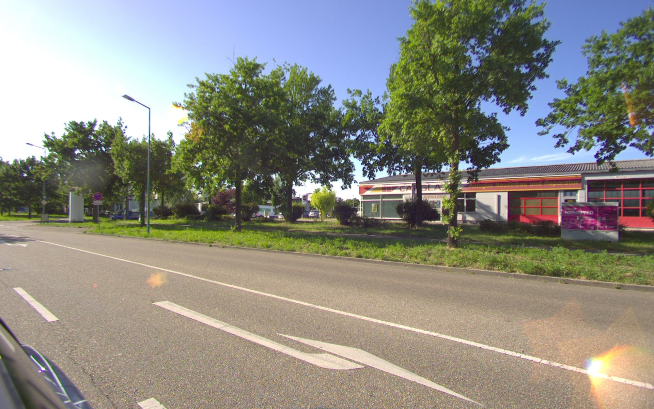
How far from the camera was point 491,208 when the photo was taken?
29.0 m

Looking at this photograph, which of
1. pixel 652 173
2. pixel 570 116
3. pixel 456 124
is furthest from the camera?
pixel 652 173

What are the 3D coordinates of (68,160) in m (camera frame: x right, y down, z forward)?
(-23.19, -3.83, 31.06)

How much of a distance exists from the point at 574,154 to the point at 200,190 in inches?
756

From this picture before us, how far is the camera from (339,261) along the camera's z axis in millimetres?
11408

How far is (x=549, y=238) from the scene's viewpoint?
15.9 meters

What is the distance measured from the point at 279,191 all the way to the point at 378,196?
1990 centimetres

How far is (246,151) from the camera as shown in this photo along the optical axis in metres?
16.2

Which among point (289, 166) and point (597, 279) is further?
point (289, 166)

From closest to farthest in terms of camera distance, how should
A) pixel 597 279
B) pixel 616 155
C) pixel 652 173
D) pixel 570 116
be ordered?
1. pixel 597 279
2. pixel 570 116
3. pixel 616 155
4. pixel 652 173

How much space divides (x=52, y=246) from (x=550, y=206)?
32.2 meters

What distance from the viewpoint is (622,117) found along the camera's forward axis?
47.0ft

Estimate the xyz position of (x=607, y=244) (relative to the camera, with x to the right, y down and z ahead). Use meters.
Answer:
(11.83, 1.64, 14.06)

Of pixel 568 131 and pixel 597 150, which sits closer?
pixel 568 131

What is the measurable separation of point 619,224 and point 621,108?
15.3 ft

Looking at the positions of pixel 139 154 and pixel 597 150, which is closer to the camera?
pixel 597 150

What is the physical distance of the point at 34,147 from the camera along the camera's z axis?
37261mm

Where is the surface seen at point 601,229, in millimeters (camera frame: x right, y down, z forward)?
(11962, 1105, 14545)

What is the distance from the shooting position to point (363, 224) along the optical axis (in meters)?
24.8

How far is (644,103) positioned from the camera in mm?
13020

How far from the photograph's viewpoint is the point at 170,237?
2021 cm

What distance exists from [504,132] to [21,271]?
1442 cm

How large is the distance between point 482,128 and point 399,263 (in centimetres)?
486
